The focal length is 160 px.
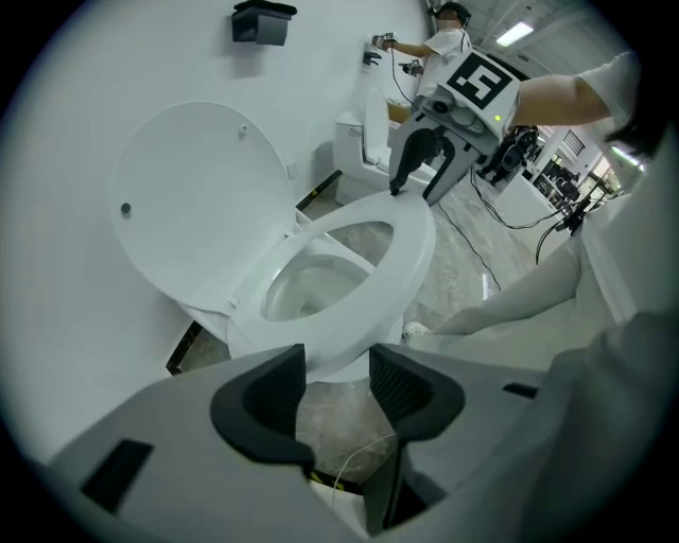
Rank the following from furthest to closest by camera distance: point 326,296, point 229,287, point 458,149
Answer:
point 326,296 → point 229,287 → point 458,149

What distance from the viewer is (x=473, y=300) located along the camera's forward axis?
95.8 cm

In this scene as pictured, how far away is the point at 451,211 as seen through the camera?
1.469m

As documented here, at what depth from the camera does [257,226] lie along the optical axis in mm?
361

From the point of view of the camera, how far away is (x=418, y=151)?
177mm

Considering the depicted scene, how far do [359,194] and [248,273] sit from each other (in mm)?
970

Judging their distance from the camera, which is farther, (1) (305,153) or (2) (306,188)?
(2) (306,188)

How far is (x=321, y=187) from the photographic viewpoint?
125.6cm

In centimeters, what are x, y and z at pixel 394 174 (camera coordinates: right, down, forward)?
(7.1, -12.1, 18.3)

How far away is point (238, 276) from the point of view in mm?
352

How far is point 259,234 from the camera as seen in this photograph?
376mm

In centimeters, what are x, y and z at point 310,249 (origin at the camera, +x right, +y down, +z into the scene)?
(-8.5, -5.5, 46.5)

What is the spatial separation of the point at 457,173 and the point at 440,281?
1042 mm

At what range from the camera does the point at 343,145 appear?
0.820 metres

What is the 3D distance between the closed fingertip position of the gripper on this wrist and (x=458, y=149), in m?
0.228

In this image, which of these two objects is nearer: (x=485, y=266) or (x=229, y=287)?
(x=229, y=287)

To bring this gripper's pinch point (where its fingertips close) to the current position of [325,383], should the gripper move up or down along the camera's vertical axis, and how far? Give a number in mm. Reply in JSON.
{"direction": "down", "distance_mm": 466}

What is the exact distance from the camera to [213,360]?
61.0 centimetres

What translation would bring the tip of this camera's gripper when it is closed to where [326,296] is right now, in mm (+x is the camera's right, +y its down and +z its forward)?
(-58, 54, 499)

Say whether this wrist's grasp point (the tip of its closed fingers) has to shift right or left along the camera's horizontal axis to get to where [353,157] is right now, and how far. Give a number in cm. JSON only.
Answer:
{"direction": "right", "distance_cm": 8.0}

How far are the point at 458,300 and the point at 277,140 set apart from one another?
1433 millimetres

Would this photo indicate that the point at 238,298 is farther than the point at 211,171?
Yes

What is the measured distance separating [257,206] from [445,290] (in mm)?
1139

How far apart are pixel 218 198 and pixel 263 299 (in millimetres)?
247

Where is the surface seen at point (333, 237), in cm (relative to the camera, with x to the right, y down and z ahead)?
(-3.7, -21.0, 105.7)

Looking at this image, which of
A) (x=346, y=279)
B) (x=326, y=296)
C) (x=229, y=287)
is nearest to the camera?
(x=229, y=287)

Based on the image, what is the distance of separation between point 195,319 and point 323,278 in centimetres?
39.8
